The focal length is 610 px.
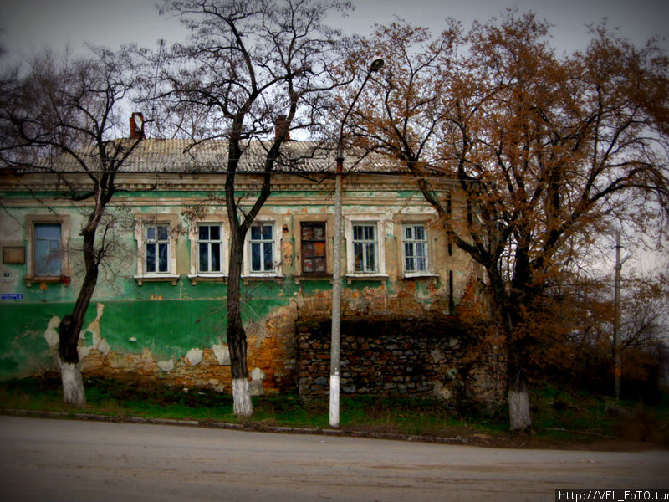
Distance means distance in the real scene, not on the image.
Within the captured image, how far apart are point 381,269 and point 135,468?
42.8 feet

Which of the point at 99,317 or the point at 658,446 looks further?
the point at 99,317

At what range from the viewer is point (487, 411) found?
19.4 metres

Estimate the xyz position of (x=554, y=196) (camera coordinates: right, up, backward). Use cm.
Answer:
(575, 143, -1596)

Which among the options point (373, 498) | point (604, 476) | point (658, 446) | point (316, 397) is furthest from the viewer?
point (316, 397)

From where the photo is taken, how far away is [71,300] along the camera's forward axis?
1969 centimetres

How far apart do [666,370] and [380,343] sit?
100 feet

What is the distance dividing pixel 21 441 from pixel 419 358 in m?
11.8

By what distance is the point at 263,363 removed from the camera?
20.0 m

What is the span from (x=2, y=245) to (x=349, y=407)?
1213 cm

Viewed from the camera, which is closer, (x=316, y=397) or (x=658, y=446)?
(x=658, y=446)

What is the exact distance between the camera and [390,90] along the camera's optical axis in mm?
16628

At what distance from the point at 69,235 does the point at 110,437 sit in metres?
10.0

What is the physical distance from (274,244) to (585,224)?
32.6ft

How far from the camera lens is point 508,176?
15.8 meters

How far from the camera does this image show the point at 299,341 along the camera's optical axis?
18745 millimetres

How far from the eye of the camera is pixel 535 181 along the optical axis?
15.8 meters

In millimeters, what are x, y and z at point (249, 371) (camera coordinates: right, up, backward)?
(-2748, -3914, -19900)

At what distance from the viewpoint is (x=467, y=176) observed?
16515 millimetres

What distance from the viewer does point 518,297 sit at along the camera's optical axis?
1624 cm

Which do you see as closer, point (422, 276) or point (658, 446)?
point (658, 446)

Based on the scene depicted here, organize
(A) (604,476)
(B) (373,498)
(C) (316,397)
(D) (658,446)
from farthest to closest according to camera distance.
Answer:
1. (C) (316,397)
2. (D) (658,446)
3. (A) (604,476)
4. (B) (373,498)

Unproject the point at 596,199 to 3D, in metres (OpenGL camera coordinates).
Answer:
(6.83, 1.34, -15.92)
